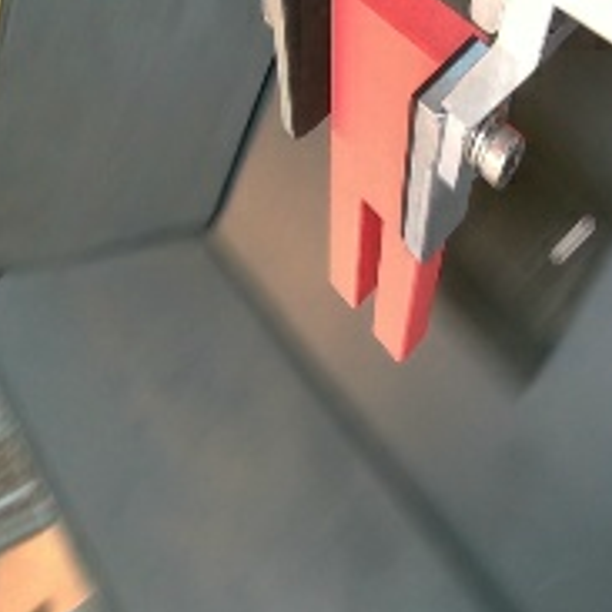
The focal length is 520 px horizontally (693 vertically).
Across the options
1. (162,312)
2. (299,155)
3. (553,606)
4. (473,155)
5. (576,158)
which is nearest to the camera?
(473,155)

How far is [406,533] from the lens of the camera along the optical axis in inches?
15.48

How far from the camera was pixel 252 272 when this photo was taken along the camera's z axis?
489mm

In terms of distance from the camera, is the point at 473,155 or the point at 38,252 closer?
the point at 473,155

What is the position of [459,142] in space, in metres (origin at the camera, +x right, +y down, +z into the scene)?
(0.030, -0.024, 0.098)

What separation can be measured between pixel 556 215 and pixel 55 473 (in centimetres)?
40.8

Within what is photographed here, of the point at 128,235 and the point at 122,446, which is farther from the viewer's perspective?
the point at 128,235

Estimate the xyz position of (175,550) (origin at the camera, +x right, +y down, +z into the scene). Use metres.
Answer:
(-0.098, 0.138, 0.410)

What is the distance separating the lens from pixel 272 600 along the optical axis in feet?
1.279

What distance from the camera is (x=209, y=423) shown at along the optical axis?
0.442 meters

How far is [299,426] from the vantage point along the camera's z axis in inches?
16.97

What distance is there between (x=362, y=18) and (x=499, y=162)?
1.84 inches

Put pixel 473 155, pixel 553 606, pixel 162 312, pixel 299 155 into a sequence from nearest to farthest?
pixel 473 155, pixel 553 606, pixel 299 155, pixel 162 312

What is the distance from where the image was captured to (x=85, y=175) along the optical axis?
478 mm

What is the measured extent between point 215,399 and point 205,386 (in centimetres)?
1.3

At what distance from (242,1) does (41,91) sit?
178 mm

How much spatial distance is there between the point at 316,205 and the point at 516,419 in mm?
203

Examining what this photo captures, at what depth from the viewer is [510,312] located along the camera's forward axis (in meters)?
0.349

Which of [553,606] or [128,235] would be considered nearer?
[553,606]

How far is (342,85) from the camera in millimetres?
141

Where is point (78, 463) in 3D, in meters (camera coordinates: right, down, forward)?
(-0.183, 0.095, 0.442)

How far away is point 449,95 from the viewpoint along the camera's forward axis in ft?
0.322

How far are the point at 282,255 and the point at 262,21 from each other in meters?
0.150
